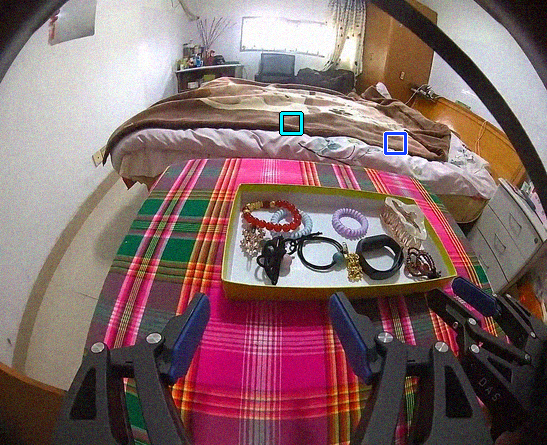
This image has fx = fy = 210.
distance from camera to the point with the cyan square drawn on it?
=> 70.0 cm.
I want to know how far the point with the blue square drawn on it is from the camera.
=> 73.6 cm.
